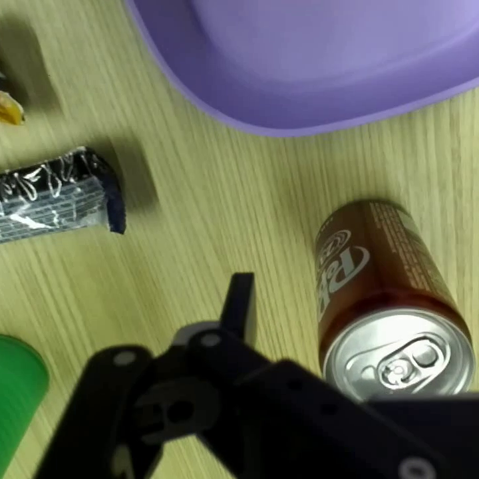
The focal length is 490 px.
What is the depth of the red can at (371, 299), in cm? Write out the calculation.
Physical size ≈ 5.3 cm
Edge pixels: (318, 303), (449, 294)
Apparent size = √((449 - 318)² + (303 - 294)²) = 131 px
Distance = focal length · physical size / apparent size = 490 · 5.3 / 131 = 19.8 cm
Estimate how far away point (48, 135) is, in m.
0.249
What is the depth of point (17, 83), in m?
0.239
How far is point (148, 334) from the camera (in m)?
0.299
